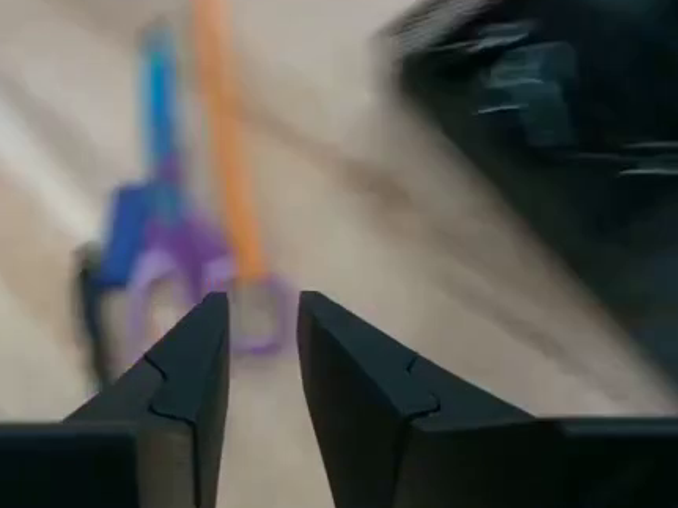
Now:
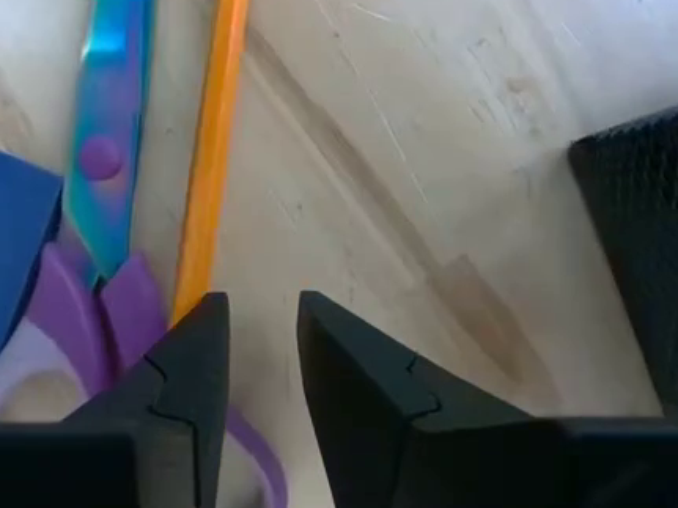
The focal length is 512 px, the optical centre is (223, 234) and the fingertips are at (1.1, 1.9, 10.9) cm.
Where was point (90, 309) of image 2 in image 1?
[176, 220]
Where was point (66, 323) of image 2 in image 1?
[164, 239]
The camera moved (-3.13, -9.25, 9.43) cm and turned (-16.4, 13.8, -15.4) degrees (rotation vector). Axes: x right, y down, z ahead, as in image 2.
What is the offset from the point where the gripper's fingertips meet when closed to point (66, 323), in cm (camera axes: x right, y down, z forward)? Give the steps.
In image 1: (164, 239)
Lens distortion: small
With the camera's turn undone = (164, 239) rotated by (16.4, -13.8, 15.4) degrees = (50, 50)
Disparity in y = 50 − 323 = -273 px
Pixels from centre = 50 − 234 = -184 px
Depth = (focal length × move down − pixels from centre × move ahead) ÷ disparity = (512 × (-9.25) − (-184) × 9.43) ÷ (-273) = (-4736 − (-1735.12)) ÷ (-273) = -3000.88 ÷ (-273) = 11.0 cm
Right of the camera = (x − centre x) × depth ÷ focal length = (66 − 223) × 11.0 ÷ 512 = -3.4 cm
Down from the camera = (y − centre y) × depth ÷ focal length = (323 − 234) × 11.0 ÷ 512 = 1.9 cm
From the fingertips = (right, down, depth) − fingertips = (-3.4, 1.9, 11.0) − (1.1, 1.9, 10.9) = (-4.5, 0.0, 0.1) cm
Is that point where the fingertips would close? maybe
